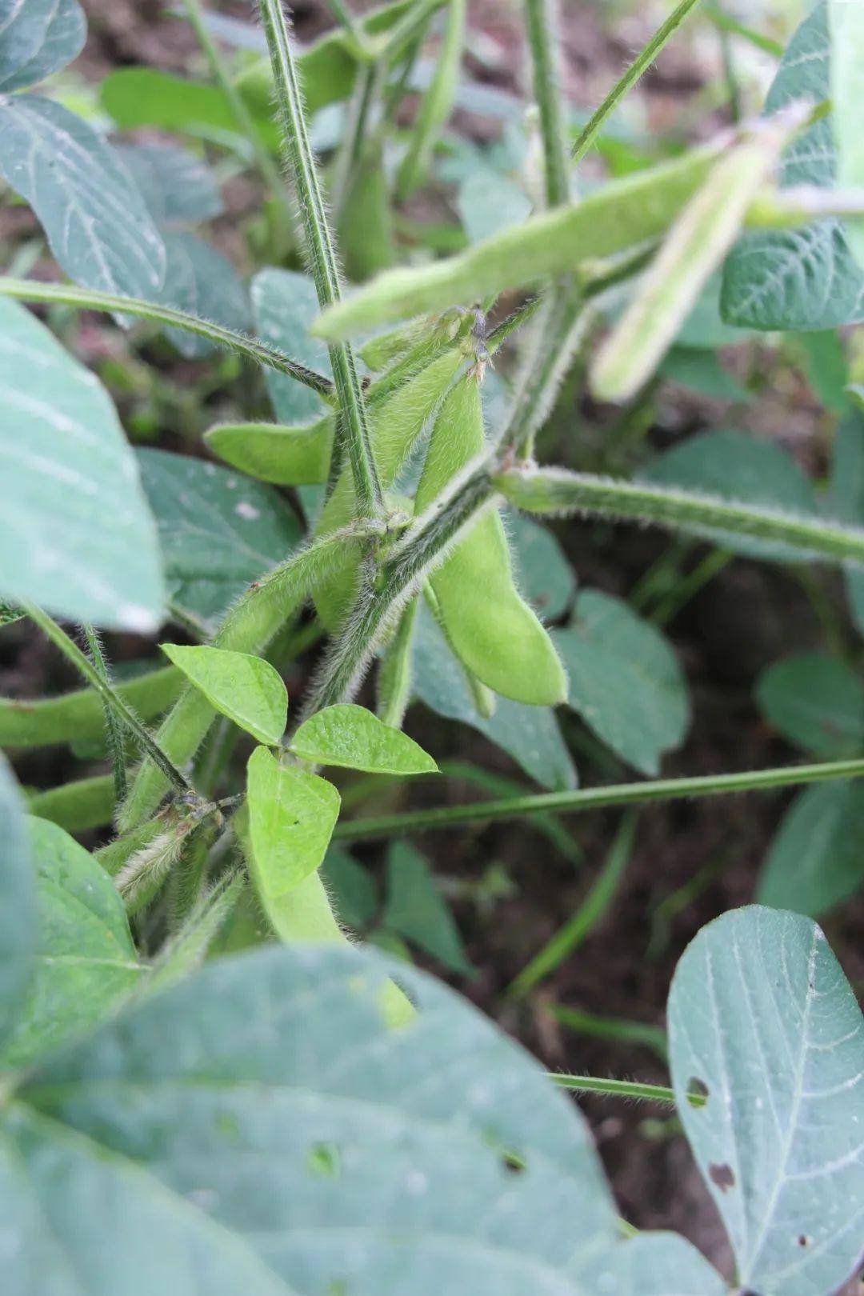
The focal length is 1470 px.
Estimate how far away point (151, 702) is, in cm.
26.1
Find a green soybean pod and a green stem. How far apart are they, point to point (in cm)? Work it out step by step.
Green soybean pod: at (485, 574), depth ~ 22.1 cm
Green stem: at (108, 695), depth ~ 22.0 cm
Offset in the image plane ~ 5.9 cm
Depth offset = 22.1 - 22.0 = 0.1 cm
Distance = sqrt(offset in the image plane**2 + depth offset**2) = sqrt(5.9**2 + 0.1**2) = 5.9 cm
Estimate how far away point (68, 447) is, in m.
0.17
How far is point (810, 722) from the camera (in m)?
0.39
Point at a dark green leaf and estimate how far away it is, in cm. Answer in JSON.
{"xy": [214, 533], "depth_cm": 29.2}
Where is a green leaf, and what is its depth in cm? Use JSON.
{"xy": [506, 718], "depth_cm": 29.7}
